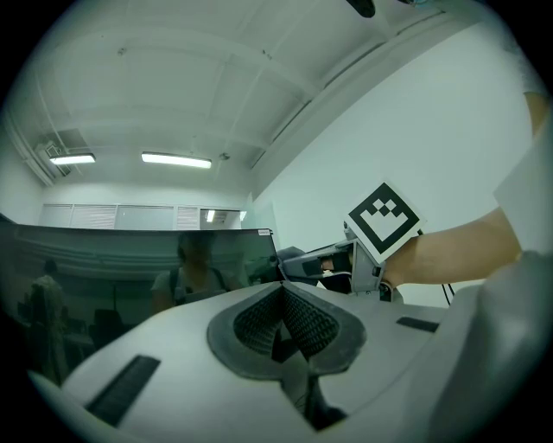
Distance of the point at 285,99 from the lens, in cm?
182.9 cm
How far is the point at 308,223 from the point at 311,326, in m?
1.652 m
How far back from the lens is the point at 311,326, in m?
0.070 m
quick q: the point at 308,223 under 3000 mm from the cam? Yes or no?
yes
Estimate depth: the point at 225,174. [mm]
2978 mm
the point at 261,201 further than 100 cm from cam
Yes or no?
yes
